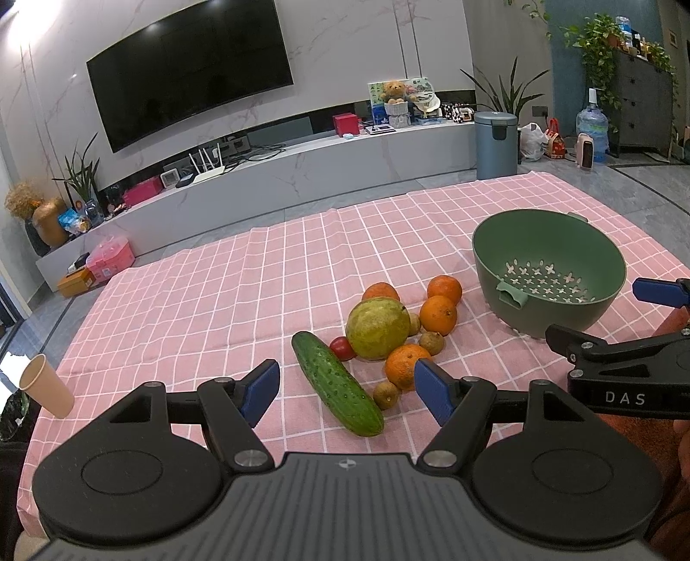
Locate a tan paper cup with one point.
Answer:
(45, 387)

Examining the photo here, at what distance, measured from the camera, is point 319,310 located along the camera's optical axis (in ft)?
1.422

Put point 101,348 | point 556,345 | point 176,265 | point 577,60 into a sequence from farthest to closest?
point 577,60 → point 176,265 → point 101,348 → point 556,345

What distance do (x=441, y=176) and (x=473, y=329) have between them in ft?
5.434

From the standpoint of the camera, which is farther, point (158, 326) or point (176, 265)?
point (176, 265)

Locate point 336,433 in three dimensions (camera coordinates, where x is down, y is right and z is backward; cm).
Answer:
(13.8, -0.9, -28.5)

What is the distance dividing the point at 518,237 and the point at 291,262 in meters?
0.363

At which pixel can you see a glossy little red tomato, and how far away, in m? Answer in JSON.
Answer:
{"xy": [343, 349], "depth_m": 0.347}

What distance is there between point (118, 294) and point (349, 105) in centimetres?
167.9

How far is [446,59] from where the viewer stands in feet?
5.205

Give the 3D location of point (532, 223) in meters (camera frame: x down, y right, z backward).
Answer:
(-0.088, 0.256, -0.383)

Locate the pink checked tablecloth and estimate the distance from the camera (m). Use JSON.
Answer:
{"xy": [240, 277], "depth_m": 0.543}

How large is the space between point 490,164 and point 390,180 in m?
0.584

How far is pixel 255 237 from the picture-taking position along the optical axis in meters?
0.659

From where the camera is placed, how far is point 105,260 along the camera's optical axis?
1548 millimetres

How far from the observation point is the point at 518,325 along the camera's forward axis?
30.2 centimetres

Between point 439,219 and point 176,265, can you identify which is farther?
point 176,265

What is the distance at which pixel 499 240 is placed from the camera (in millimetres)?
393

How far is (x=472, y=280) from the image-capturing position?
16.36 inches

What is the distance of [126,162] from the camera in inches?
64.50
